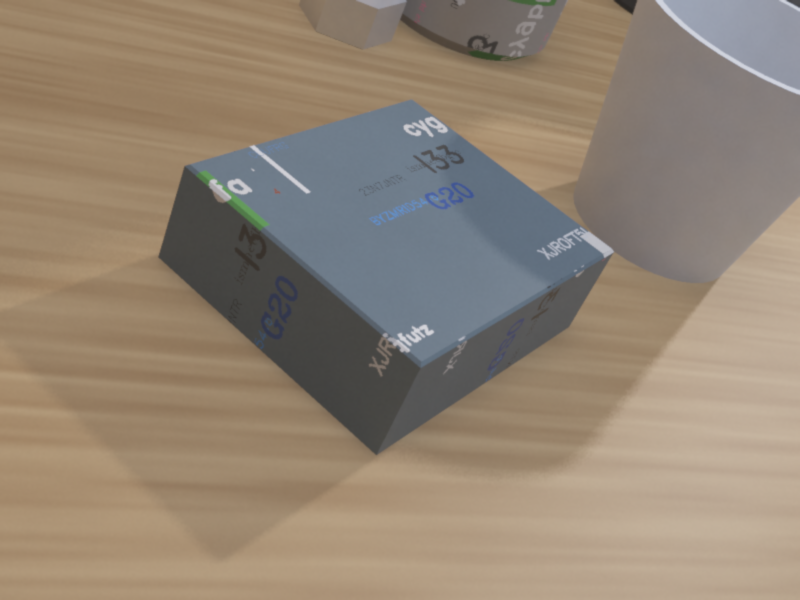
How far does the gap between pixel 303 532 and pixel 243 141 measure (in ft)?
0.470

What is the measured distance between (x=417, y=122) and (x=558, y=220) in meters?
0.050

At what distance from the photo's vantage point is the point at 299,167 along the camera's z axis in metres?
0.277

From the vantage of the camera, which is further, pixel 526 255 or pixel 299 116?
pixel 299 116

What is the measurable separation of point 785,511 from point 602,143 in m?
0.128

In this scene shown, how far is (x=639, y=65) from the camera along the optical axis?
33.4 centimetres

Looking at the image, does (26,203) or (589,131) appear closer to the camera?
(26,203)

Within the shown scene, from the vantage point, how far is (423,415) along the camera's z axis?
261 mm

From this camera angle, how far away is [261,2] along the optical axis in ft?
1.342

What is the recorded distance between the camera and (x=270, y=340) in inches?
10.32

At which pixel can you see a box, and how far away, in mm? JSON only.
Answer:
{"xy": [380, 263], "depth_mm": 258}

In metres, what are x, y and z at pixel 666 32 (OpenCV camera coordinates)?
(0.076, -0.077, 0.321)

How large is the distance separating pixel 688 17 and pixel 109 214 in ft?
0.670

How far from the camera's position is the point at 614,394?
0.304 metres

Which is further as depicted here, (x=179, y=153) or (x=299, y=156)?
(x=179, y=153)

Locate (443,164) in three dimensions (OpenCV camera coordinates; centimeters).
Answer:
(1.2, -3.7, 30.4)

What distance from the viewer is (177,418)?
0.241 metres

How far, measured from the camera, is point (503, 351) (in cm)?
28.0
